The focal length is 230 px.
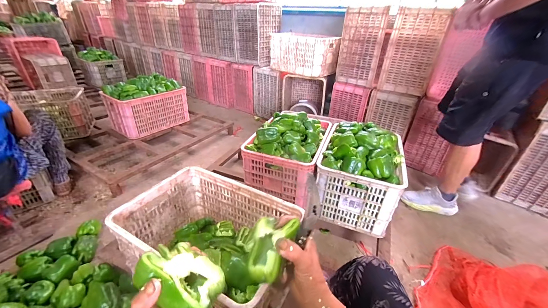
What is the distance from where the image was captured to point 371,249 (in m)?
1.043

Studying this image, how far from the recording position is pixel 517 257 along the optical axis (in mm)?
914

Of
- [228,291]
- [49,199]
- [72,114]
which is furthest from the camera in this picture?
[72,114]

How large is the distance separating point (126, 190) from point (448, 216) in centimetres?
170.5

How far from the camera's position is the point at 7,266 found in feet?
3.340

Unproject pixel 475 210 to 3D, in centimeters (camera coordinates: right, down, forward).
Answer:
(93.3, 26.1, 107.6)

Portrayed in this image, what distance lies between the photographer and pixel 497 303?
0.721 meters

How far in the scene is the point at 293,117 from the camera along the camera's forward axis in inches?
42.41

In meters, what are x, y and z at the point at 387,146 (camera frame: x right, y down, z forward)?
(0.487, -0.034, 0.990)

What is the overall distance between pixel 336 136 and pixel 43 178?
1.558 meters

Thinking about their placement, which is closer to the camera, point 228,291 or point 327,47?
point 228,291

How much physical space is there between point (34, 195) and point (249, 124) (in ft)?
5.054

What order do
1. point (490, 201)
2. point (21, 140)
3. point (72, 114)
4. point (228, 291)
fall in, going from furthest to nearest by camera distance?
point (72, 114) → point (490, 201) → point (21, 140) → point (228, 291)

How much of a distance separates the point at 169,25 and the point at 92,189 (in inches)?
69.70

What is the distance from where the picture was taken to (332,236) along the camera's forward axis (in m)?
1.112

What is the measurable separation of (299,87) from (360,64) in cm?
58.0

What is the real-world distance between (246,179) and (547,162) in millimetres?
1222

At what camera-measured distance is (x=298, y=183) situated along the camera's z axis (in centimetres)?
100.8

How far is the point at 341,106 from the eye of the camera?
158.4 centimetres

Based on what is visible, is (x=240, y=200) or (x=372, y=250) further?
(x=372, y=250)

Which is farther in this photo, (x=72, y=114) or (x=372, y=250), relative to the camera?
(x=72, y=114)

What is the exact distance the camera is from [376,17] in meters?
1.256

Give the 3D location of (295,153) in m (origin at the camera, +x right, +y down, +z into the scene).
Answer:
(0.090, -0.002, 0.987)
